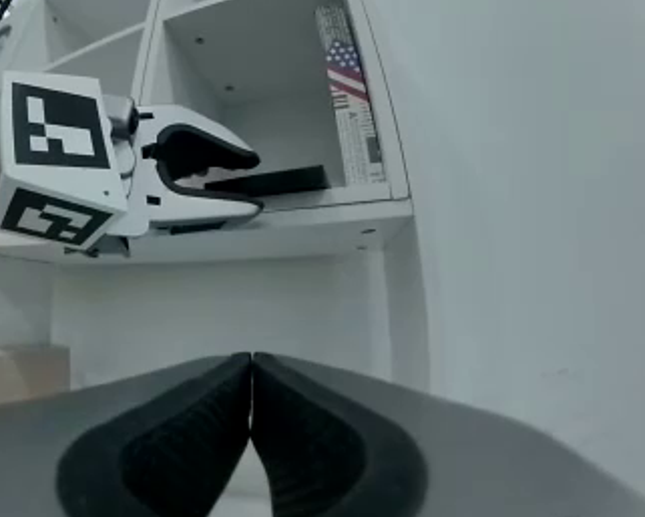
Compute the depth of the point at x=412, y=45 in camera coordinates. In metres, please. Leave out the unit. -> 0.527
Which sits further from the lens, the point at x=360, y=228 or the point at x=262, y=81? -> point at x=262, y=81
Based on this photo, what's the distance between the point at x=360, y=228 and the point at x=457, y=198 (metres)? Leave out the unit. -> 0.283
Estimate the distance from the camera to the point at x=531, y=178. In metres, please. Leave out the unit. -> 0.488
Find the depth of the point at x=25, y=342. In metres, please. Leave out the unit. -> 0.450
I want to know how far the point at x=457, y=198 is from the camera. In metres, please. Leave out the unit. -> 0.501
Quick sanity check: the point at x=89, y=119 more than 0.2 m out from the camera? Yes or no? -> no
